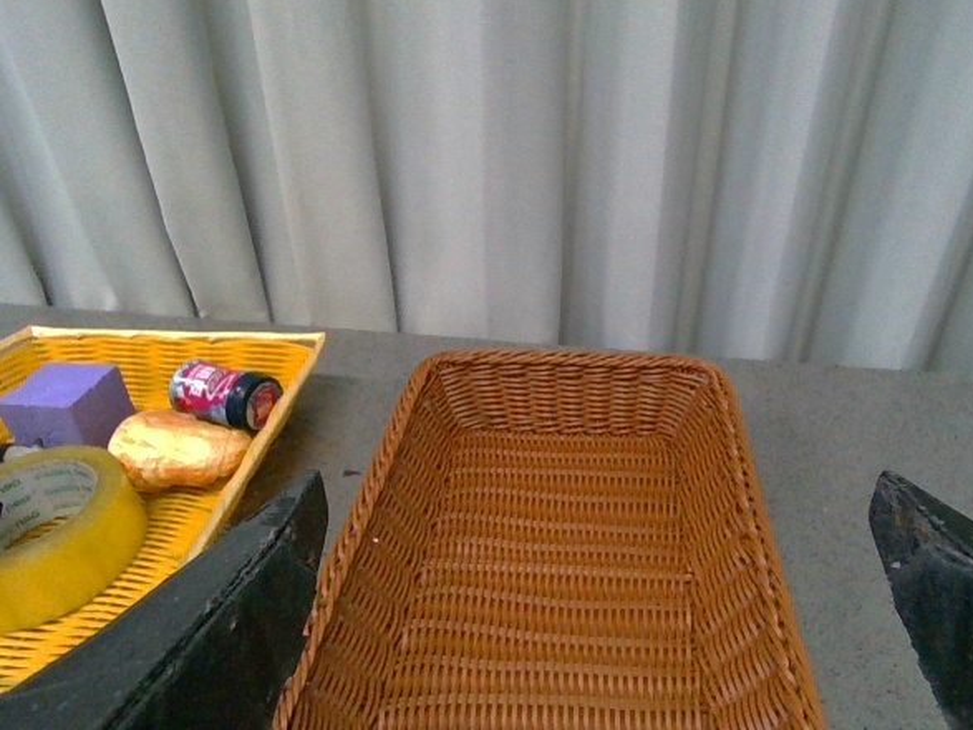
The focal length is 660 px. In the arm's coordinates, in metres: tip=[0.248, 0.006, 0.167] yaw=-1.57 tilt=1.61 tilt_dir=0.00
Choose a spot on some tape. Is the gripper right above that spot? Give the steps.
Tape: at (60, 538)
Going straight down, the gripper lands: below the image
Offset right in the image ≈ -0.295 m
Offset up in the image ≈ 0.211 m
Image right, in the arm's axes = (cos(yaw), sin(yaw)) = (cos(-1.57), sin(-1.57)) = (0.001, -1.000)
Image up, in the arm's axes = (-sin(yaw), cos(yaw)) = (1.000, 0.001)
Move = offset right × image right + offset up × image up = -0.295 × (0.001, -1.000) + 0.211 × (1.000, 0.001) = (0.211, 0.295) m
Goal = tip + move = (0.248, 0.006) + (0.211, 0.295) = (0.459, 0.301) m
Length of the move = √(0.211² + 0.295²) = 0.363 m
Lined up (within 0.02 m)? 0.363 ≥ 0.02, so no
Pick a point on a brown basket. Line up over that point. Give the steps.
Brown basket: at (562, 362)
Going straight down, the gripper lands: below the image
Offset right in the image ≈ 0.011 m
Offset up in the image ≈ 0.376 m
Image right, in the arm's axes = (cos(yaw), sin(yaw)) = (cos(-1.57), sin(-1.57)) = (0.001, -1.000)
Image up, in the arm's axes = (-sin(yaw), cos(yaw)) = (1.000, 0.001)
Move = offset right × image right + offset up × image up = 0.011 × (0.001, -1.000) + 0.376 × (1.000, 0.001) = (0.376, -0.011) m
Goal = tip + move = (0.248, 0.006) + (0.376, -0.011) = (0.624, -0.005) m
Length of the move = √(0.376² + (-0.011)²) = 0.376 m
Lined up before the move (within 0.02 m)? 0.376 ≥ 0.02, so no
